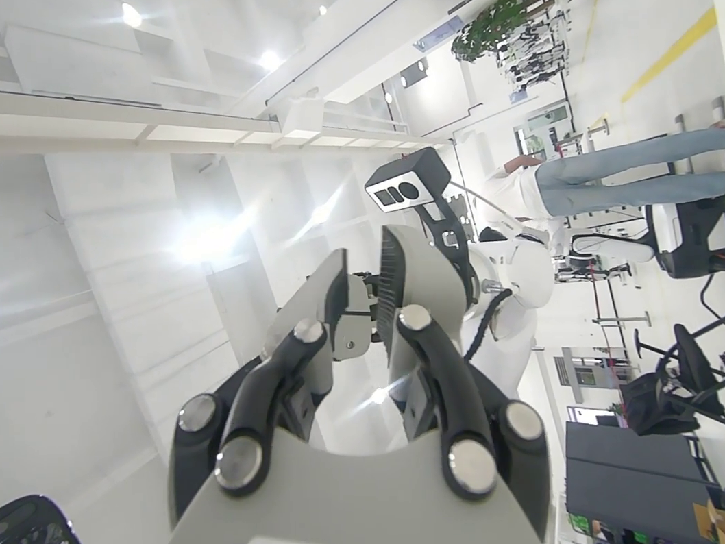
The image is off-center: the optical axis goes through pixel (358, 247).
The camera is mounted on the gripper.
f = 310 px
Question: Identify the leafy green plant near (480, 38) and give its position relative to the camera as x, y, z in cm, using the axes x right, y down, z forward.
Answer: (192.5, -332.5, 484.2)

